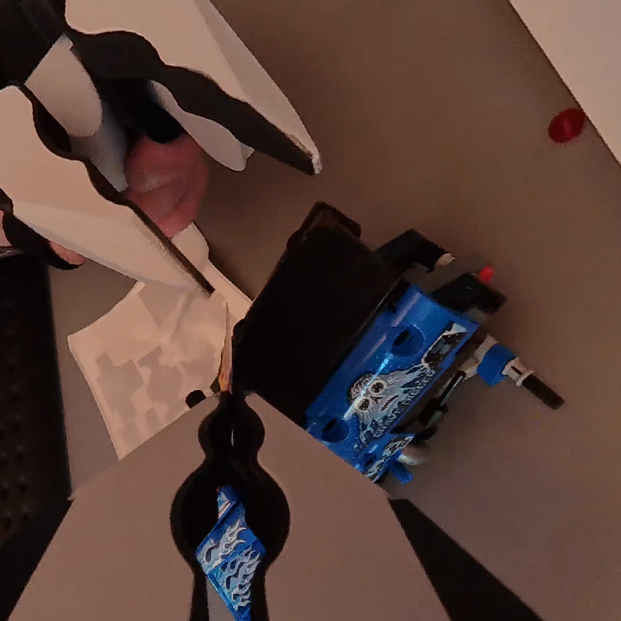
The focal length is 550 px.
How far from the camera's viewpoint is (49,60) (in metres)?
0.20

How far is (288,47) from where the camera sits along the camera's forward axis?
1.032 feet

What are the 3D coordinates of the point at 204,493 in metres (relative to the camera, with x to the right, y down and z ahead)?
(-0.020, 0.035, 0.098)

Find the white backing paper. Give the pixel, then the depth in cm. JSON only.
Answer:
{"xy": [142, 367], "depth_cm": 31.4}

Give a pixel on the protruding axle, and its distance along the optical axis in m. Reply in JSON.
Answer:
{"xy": [527, 385], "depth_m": 0.202}

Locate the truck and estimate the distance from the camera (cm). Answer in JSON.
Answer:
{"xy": [378, 381], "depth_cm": 16.0}

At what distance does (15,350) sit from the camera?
36.4 cm

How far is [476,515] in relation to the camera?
8.26 inches

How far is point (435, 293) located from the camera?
0.18 metres

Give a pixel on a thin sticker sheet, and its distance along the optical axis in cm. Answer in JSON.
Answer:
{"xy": [228, 559], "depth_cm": 19.2}

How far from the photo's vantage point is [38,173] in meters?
0.16

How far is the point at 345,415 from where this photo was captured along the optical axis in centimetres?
16.0

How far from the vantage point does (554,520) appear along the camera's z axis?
7.76 inches
